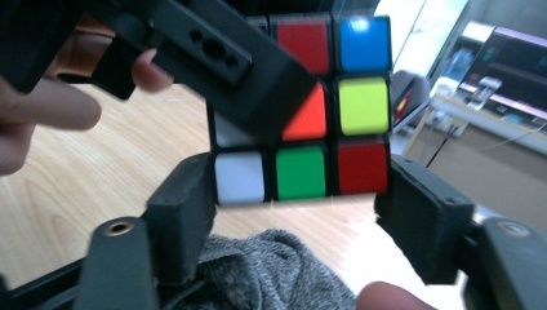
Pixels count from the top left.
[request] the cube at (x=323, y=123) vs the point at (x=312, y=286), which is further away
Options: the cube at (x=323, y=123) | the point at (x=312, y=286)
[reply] the point at (x=312, y=286)
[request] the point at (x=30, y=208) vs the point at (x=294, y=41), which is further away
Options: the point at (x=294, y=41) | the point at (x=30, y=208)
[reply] the point at (x=30, y=208)
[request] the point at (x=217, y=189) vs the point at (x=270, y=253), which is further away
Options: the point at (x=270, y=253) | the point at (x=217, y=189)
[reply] the point at (x=270, y=253)
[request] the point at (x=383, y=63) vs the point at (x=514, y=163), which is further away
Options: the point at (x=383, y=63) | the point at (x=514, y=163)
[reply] the point at (x=514, y=163)
